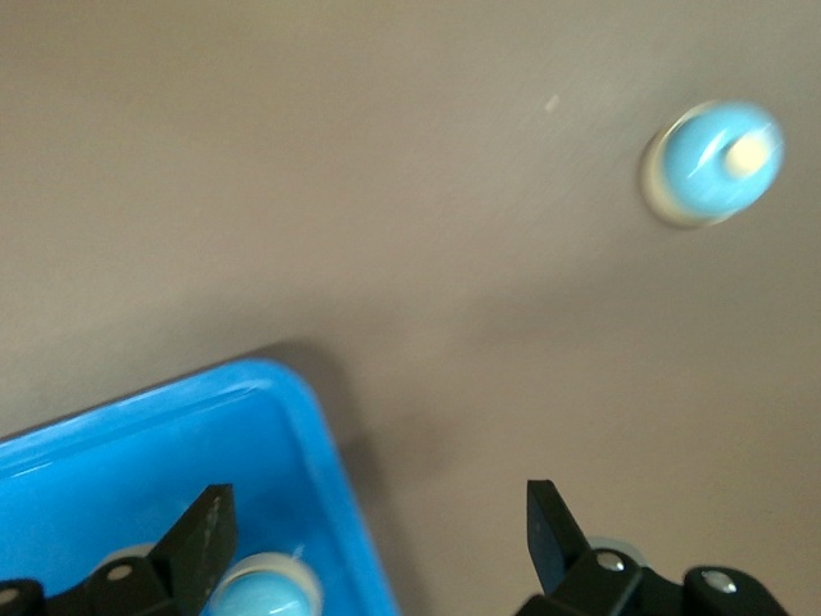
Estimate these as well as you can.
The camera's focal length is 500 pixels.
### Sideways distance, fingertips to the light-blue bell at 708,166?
Looks like 6.5 inches to the right.

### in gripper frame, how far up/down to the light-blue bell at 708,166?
Move 4.8 inches up.

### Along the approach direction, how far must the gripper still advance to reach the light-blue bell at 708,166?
Around 4.2 inches forward.

